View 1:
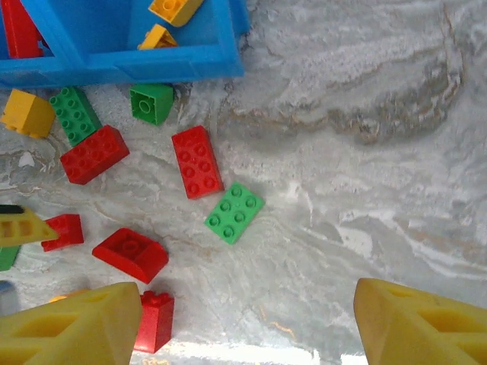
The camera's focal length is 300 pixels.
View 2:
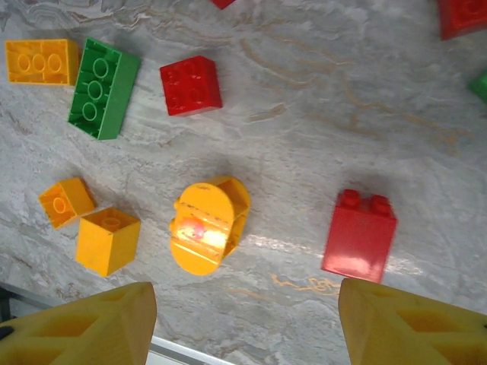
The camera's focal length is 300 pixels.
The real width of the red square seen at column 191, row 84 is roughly 36 mm.
